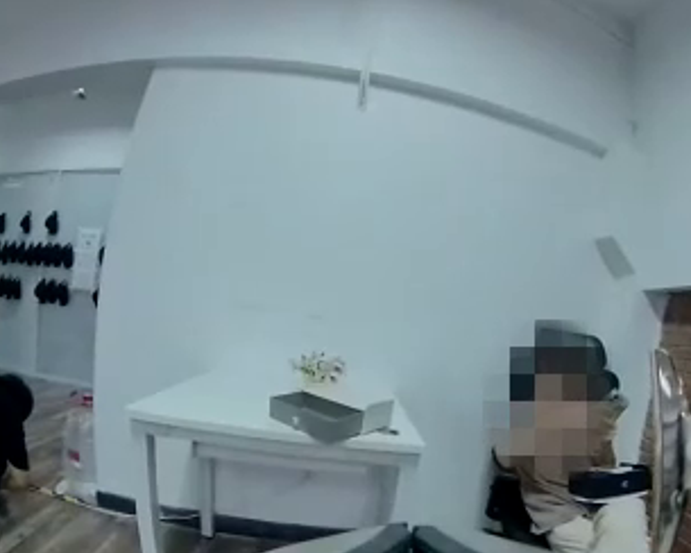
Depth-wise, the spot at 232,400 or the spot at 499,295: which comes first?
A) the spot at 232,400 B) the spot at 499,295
A)
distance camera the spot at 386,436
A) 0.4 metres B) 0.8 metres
B)
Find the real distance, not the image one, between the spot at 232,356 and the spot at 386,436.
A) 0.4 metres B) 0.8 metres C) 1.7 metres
B)
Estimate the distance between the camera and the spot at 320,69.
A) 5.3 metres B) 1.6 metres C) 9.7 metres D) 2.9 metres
B)
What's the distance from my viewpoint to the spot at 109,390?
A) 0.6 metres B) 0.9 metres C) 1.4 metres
C)
